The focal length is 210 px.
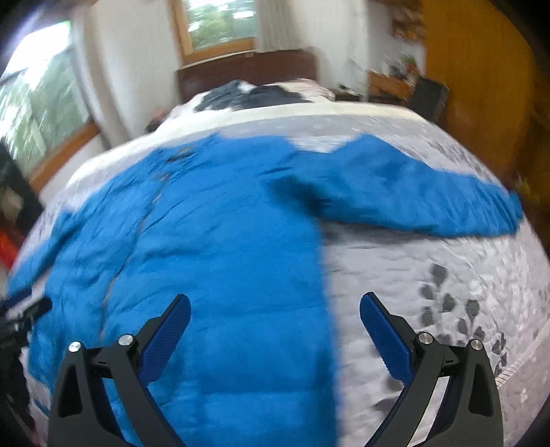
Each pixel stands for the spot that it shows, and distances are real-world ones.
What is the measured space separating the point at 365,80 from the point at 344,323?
3140 mm

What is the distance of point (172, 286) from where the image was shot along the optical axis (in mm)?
177

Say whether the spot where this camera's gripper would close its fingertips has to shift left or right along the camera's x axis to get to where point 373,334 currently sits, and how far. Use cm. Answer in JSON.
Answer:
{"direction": "right", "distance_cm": 4.9}

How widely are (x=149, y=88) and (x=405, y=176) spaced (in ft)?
10.601

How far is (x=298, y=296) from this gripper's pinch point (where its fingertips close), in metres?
0.041

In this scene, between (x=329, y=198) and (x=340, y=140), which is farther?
(x=340, y=140)

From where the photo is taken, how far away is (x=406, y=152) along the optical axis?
0.341 metres

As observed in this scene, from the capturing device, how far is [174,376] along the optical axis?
0.404 ft

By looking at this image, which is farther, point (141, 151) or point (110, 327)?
point (141, 151)

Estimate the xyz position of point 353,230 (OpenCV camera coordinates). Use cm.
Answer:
(9.1, -0.5, 23.4)

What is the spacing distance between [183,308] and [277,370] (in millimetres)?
79

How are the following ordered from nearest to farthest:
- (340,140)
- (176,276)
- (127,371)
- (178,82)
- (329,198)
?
(127,371)
(176,276)
(329,198)
(340,140)
(178,82)

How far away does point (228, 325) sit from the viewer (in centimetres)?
15.1

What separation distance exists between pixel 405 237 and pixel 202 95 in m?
2.587

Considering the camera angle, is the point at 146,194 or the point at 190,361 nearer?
the point at 190,361

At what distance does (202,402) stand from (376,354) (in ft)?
0.479

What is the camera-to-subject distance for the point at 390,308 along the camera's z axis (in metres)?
0.169

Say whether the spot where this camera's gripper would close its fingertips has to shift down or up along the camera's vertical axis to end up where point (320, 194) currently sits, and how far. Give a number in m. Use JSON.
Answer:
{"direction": "up", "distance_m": 0.079}

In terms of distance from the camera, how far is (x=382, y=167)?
0.796ft

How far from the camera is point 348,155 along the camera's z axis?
0.247 metres

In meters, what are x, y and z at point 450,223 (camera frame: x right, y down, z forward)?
(0.225, -0.014, 0.202)

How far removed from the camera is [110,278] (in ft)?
0.641

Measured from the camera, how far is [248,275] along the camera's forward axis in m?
0.181

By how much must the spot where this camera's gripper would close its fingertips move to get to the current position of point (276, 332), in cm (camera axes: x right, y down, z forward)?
(0.0, 3.6, 1.6)

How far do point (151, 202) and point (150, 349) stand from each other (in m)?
0.300

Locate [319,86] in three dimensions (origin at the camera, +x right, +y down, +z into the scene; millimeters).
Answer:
(510, -1692, 1941)

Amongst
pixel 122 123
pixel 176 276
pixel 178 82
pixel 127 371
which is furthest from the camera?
pixel 178 82
